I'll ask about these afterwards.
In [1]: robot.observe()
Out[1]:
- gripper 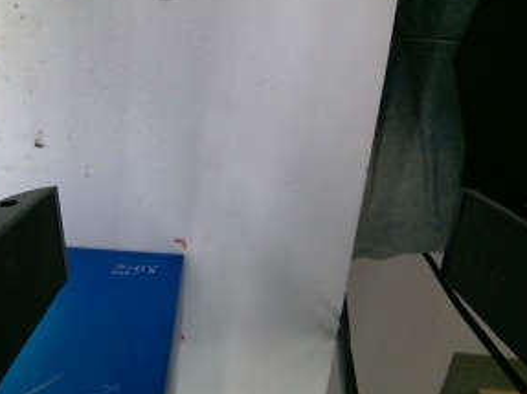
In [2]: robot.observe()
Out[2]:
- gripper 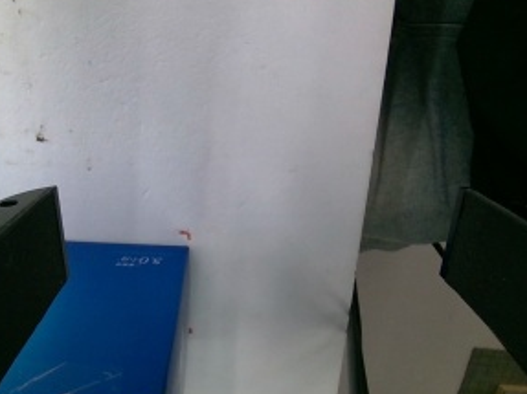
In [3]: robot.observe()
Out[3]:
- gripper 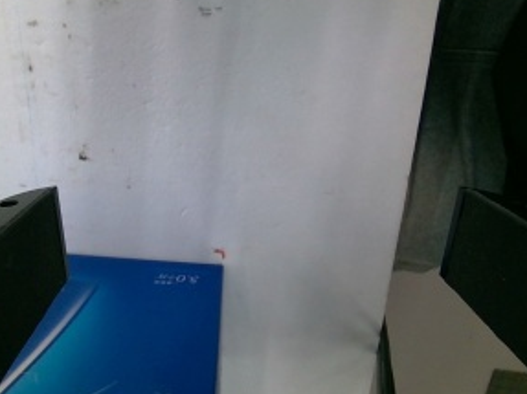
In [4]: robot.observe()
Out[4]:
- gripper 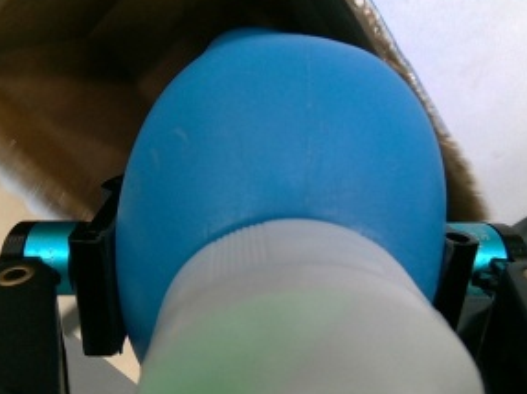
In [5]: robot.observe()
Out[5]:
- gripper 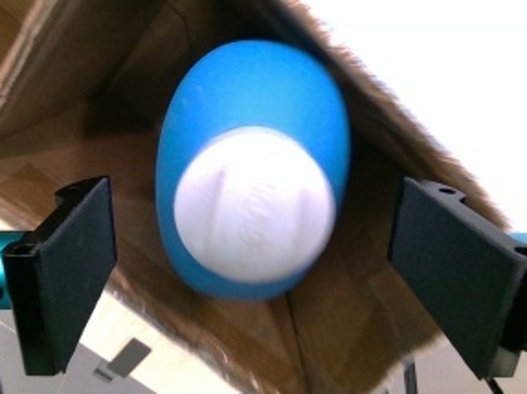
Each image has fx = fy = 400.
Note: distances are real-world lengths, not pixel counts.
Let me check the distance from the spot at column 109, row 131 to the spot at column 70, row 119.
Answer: The estimated distance from the spot at column 70, row 119 to the spot at column 109, row 131 is 26 mm.
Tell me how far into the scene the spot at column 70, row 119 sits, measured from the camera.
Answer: The spot at column 70, row 119 is at a depth of 179 mm.
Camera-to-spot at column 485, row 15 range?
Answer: The spot at column 485, row 15 appears at a camera distance of 255 mm.
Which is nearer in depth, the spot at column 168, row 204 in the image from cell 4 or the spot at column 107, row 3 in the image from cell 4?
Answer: Of the spot at column 168, row 204 in the image from cell 4 and the spot at column 107, row 3 in the image from cell 4, the lower depth value goes to the spot at column 168, row 204 in the image from cell 4.
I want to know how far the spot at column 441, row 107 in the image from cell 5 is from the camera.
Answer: The spot at column 441, row 107 in the image from cell 5 lies at roughly 273 mm from the camera.
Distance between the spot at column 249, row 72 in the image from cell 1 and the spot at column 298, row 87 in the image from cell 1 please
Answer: The actual distance between the spot at column 249, row 72 in the image from cell 1 and the spot at column 298, row 87 in the image from cell 1 is close to 38 mm.
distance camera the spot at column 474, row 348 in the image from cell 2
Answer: The distance between the lens and the spot at column 474, row 348 in the image from cell 2 is 1298 mm.
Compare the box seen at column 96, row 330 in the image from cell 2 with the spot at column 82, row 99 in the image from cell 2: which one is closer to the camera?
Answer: Of the two, the box seen at column 96, row 330 in the image from cell 2 and the spot at column 82, row 99 in the image from cell 2, the one nearest the camera is the box seen at column 96, row 330 in the image from cell 2.
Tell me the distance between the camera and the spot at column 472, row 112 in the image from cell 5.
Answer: The depth of the spot at column 472, row 112 in the image from cell 5 is 276 mm.
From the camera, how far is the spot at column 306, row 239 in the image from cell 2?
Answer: The spot at column 306, row 239 in the image from cell 2 has a depth from the camera of 338 mm.
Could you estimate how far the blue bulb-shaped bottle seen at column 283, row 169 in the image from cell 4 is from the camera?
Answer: From where the picture was taken, the blue bulb-shaped bottle seen at column 283, row 169 in the image from cell 4 is about 84 mm away.
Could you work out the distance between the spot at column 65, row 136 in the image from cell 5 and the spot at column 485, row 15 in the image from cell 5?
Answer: The segment joining the spot at column 65, row 136 in the image from cell 5 and the spot at column 485, row 15 in the image from cell 5 has a length of 252 mm.
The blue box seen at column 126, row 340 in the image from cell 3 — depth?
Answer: The distance from the camera to the blue box seen at column 126, row 340 in the image from cell 3 is 235 mm.
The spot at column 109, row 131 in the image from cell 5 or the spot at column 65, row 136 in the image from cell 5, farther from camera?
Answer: In terms of distance to the camera, between the spot at column 109, row 131 in the image from cell 5 and the spot at column 65, row 136 in the image from cell 5 the larger belongs to the spot at column 109, row 131 in the image from cell 5.
